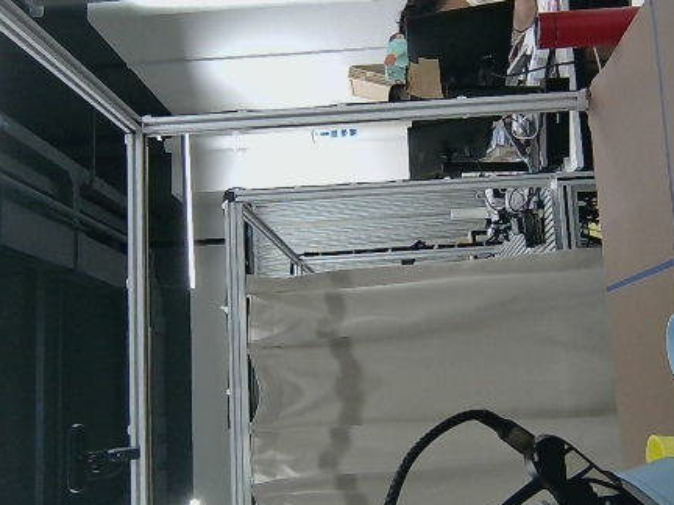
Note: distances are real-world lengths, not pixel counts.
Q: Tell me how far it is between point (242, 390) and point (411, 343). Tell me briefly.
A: 0.48m
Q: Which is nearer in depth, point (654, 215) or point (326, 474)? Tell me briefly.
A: point (654, 215)
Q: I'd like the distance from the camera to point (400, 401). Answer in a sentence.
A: It's 1.97m away.
